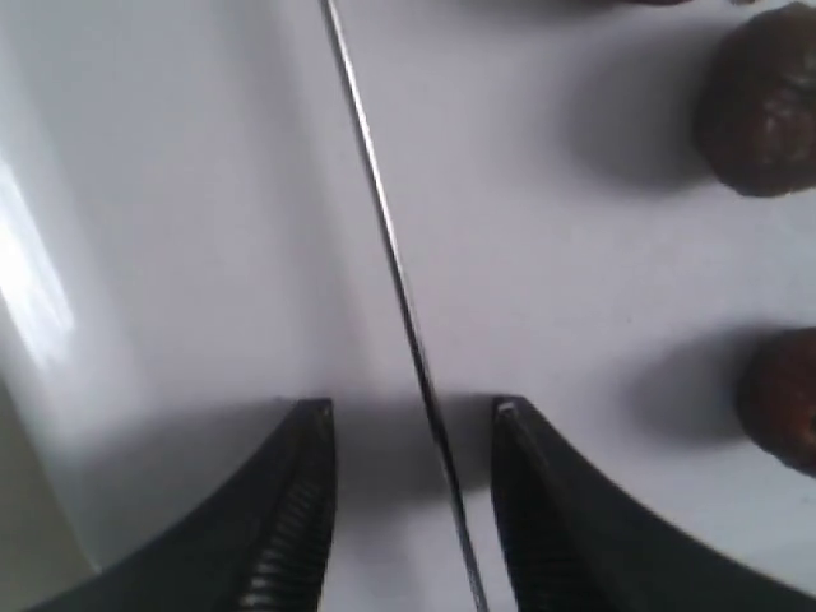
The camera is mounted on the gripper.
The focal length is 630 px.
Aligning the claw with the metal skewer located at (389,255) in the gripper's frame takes 0.5 cm to the left and 3.6 cm up.
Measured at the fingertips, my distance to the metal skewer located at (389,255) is 3.7 cm.
